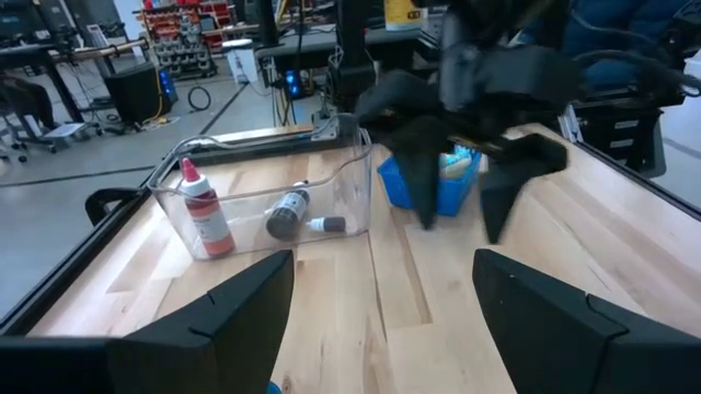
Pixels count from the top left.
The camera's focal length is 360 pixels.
To end up at the blue basket near [454, 187], should the small red-capped bottle near [203, 201] be nudged left or right?

Right.

From what you can see, is the small red-capped bottle near [203, 201] narrow enough to fit between fingers opened to 0.05 meters? True or false?

True.

